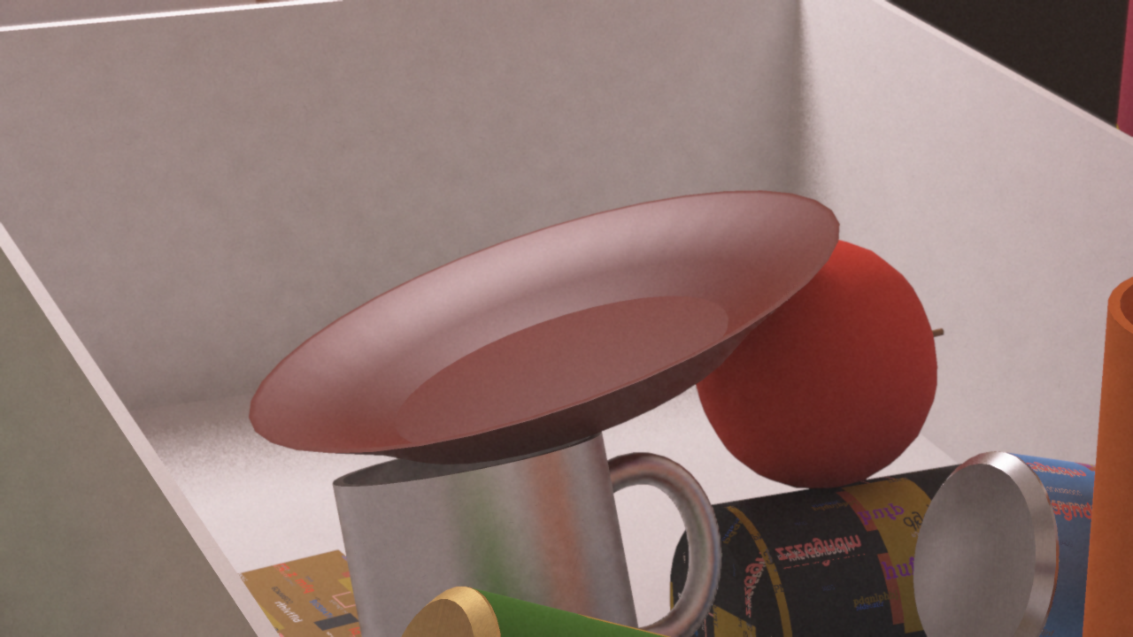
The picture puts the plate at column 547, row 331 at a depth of 95.9 cm.
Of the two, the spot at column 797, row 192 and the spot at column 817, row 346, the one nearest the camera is the spot at column 817, row 346.
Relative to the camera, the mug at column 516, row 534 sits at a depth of 83.2 cm.
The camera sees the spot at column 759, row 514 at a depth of 95.1 cm.
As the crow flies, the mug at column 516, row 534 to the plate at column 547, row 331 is 14.0 cm.
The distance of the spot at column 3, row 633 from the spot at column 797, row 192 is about 44.1 cm.
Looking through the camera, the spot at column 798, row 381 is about 93.1 cm away.
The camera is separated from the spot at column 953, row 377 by 117.9 cm.
